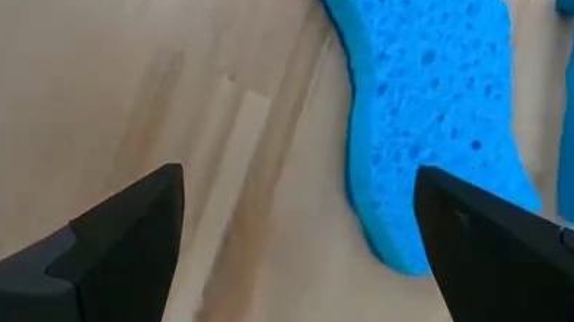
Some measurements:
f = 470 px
Question: How far does the TCP still need to travel forward to reach the level of the blue sponge @ (430, 83)?
Options: 1.7 cm | 3.5 cm | 5.0 cm | 2.4 cm
Answer: 5.0 cm

Question: left shift needed to align gripper with the blue sponge @ (430, 83)?
Options: No | Yes
Answer: No

Question: State the up/down offset of the blue sponge @ (430, 83) from the gripper's pointing line in the end effector's frame.
Answer: Up: 1.1 cm.

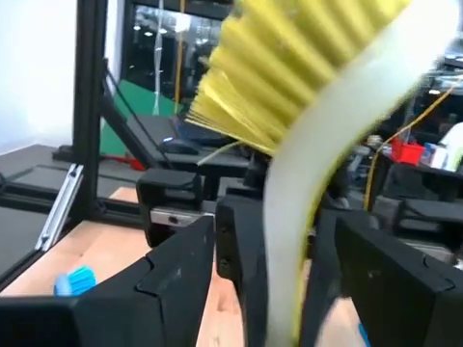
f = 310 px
Question: left shift needed to align gripper with the yellow-green brush @ (321, 145)?
Options: Yes | No
Answer: No

Question: State the up/down offset of the yellow-green brush @ (321, 145) from the gripper's pointing line in the end effector's frame.
Options: down: 3.1 cm | up: 3.1 cm
Answer: up: 3.1 cm

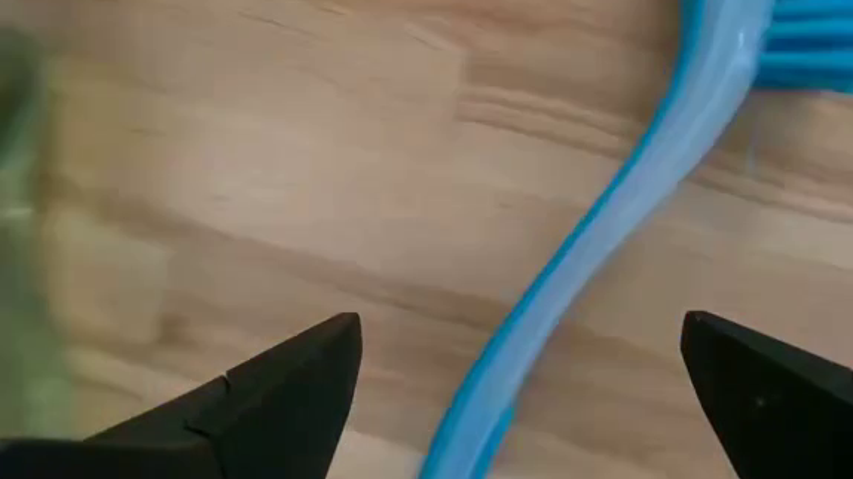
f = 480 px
Question: left shift needed to align gripper with the blue dish brush @ (595, 262)?
Options: No | Yes
Answer: No

Question: State the up/down offset of the blue dish brush @ (595, 262) from the gripper's pointing line in the end effector's frame.
Answer: Up: 0.5 cm.

